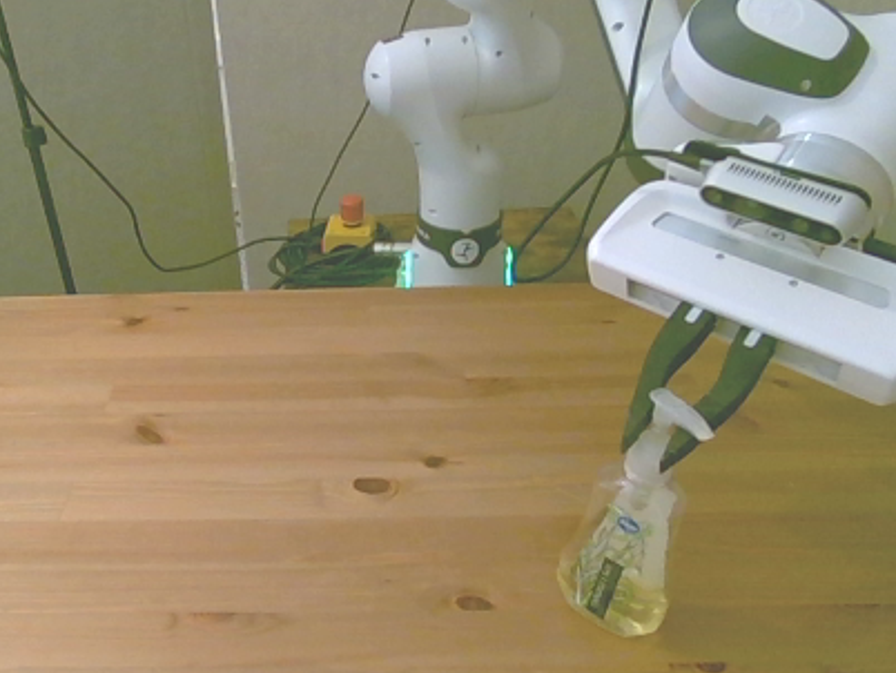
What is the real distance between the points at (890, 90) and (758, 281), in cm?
14.8
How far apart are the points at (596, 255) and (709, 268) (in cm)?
6.9
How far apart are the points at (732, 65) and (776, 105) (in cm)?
3.8
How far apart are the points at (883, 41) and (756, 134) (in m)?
0.090
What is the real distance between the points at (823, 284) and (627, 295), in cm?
11.3
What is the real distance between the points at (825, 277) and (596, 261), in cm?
13.1
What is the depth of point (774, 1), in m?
0.550
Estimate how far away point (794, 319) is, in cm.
50.0
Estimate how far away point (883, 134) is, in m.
0.528
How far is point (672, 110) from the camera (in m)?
0.605
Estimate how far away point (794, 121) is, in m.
0.548
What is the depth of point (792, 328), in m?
0.498
